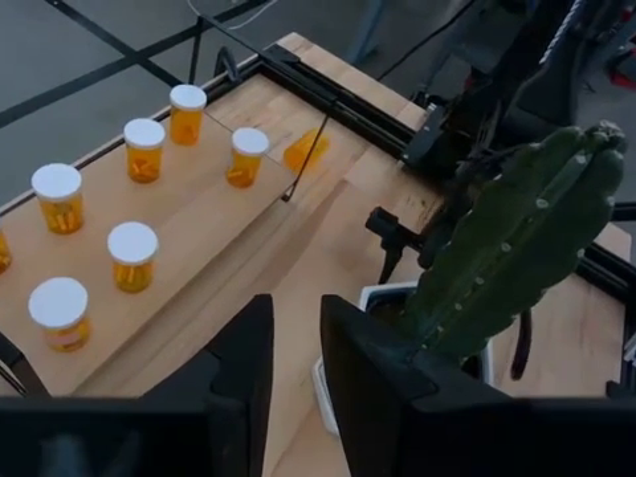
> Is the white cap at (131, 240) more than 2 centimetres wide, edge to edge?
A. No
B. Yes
B
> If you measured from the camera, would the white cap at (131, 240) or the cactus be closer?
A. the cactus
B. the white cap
A
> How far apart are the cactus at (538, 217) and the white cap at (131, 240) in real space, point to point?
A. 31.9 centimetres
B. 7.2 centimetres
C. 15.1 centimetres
A
